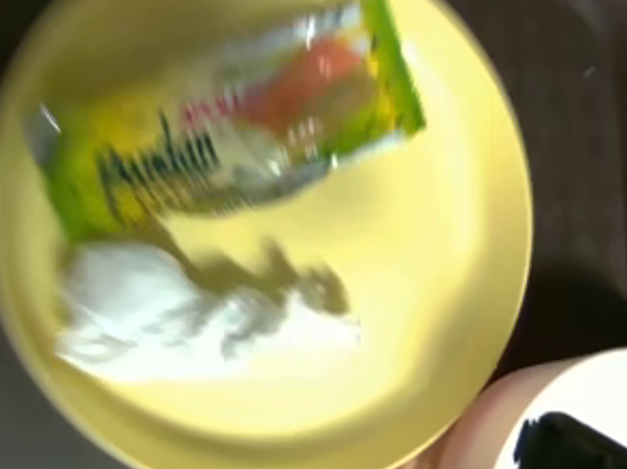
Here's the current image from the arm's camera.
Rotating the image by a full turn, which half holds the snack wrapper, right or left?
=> left
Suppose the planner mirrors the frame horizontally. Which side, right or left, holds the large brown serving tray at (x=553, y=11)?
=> left
